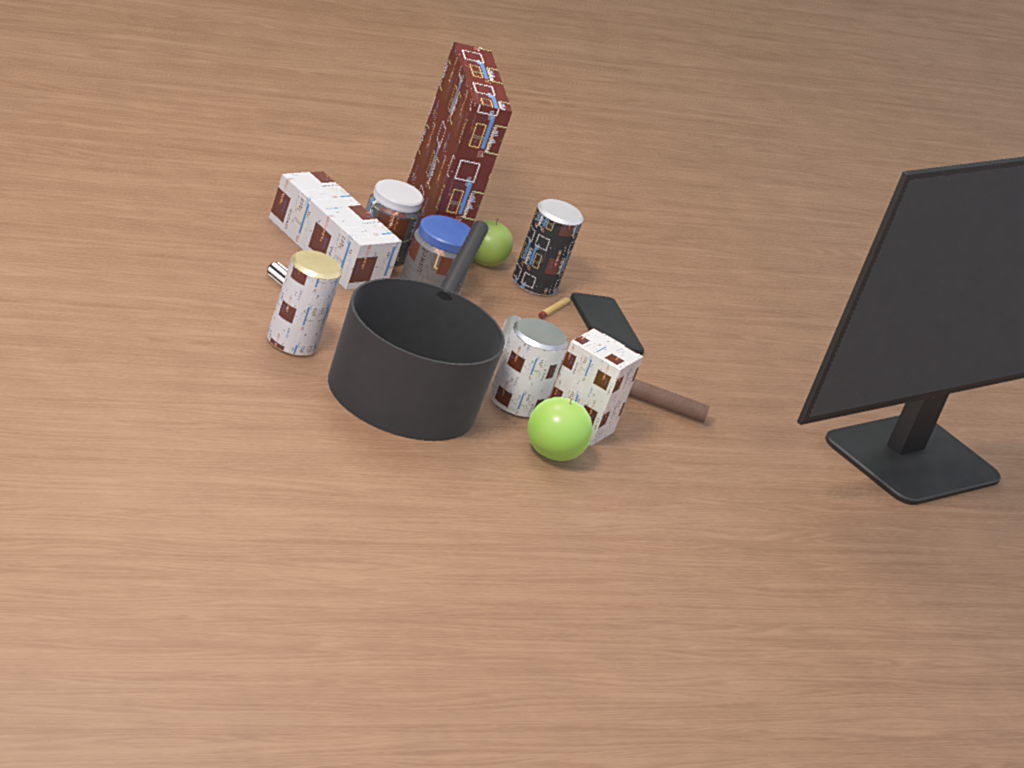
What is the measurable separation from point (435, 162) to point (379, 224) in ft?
0.48

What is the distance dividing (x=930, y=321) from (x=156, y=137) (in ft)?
3.66

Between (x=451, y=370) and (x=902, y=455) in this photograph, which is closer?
(x=451, y=370)

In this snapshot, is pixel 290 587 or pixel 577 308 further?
pixel 577 308

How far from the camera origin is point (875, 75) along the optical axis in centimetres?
520.0

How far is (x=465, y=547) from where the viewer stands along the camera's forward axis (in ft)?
11.24

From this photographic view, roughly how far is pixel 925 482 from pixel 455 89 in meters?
0.83

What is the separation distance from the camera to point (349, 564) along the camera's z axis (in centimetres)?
331.9

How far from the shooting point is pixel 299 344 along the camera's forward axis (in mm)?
3675

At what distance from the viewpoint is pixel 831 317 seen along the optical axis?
4.28m

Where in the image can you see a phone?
(606, 319)

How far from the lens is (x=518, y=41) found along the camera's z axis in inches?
189.47

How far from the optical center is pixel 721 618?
11.386ft

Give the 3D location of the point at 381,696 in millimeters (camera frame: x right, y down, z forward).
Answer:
(-139, 333, 3120)

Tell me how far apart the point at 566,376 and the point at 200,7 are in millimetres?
1135

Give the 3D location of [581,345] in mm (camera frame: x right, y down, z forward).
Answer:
(88, -49, 3694)

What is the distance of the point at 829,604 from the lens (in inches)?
140.81

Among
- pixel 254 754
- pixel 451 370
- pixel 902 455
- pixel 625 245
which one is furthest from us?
pixel 625 245
